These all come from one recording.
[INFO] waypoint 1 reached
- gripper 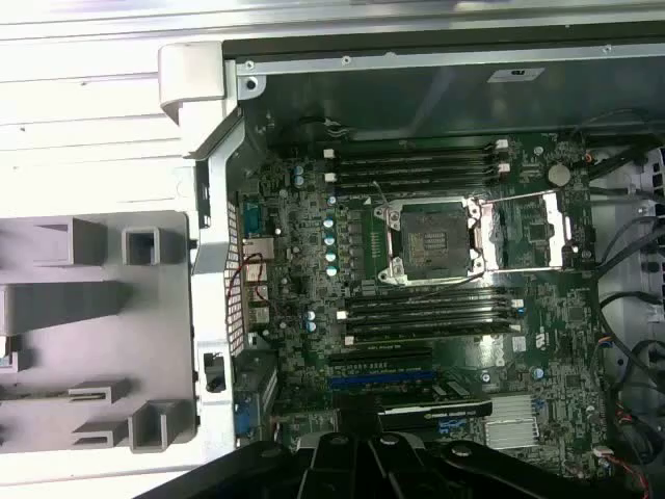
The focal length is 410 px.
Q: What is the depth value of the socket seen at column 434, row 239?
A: 35.7 centimeters
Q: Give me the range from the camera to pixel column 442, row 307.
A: 35.6 centimeters
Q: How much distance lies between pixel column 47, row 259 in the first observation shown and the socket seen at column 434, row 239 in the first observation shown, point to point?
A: 34.2 centimeters
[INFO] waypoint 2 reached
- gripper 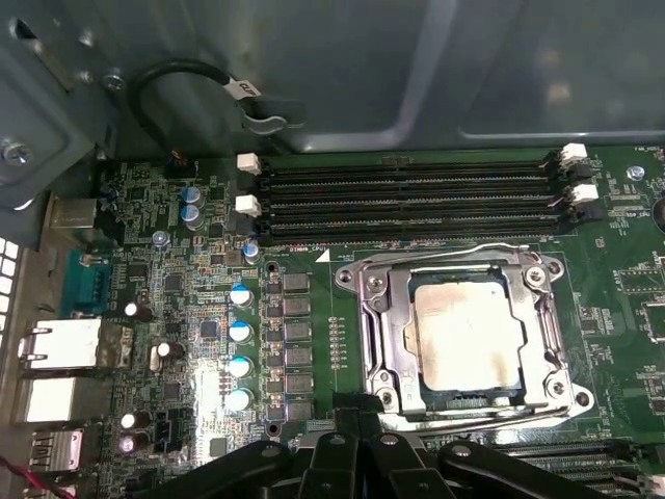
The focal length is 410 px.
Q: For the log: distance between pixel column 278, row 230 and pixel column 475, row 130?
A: 10.3 centimeters
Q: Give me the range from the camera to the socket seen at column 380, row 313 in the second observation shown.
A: 17.4 centimeters
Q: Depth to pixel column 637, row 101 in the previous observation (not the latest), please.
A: 30.1 centimeters
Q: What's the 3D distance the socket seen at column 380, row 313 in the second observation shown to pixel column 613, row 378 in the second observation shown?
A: 10.2 centimeters
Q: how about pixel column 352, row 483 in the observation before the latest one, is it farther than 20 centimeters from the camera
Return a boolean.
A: False
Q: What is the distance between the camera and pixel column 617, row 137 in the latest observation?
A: 20.3 centimeters
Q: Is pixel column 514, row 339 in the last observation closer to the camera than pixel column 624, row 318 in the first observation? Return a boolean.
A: True
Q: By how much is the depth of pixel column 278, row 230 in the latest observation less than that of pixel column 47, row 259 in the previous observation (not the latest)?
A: 17.8 centimeters
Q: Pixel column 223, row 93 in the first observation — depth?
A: 20.9 centimeters
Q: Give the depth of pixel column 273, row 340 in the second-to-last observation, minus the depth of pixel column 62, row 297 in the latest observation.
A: 19.0 centimeters
